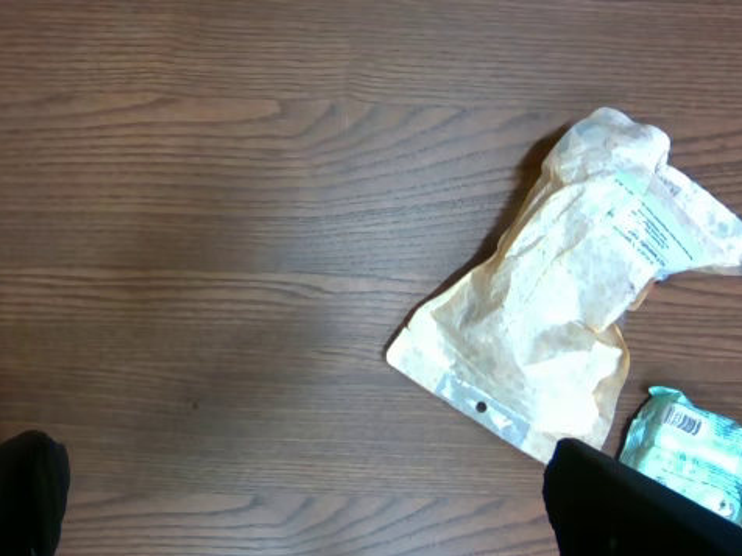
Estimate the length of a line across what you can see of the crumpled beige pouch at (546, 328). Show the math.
True span ~ 21.0 cm
Edge pixels: (465, 414), (688, 179)
Span in the image = sqrt((688 - 465)**2 + (414 - 179)**2) = 324 px
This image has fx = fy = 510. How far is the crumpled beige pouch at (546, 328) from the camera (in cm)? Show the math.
Depth = focal length * true span / span in the image = 510 * 21.0 / 324 = 33.1 cm
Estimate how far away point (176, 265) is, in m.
0.36
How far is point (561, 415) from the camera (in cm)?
34.1
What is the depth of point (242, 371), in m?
0.36
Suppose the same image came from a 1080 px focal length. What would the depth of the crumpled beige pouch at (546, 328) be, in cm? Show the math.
Depth = focal length * true span / span in the image = 1080 * 21.0 / 324 = 70.0 cm
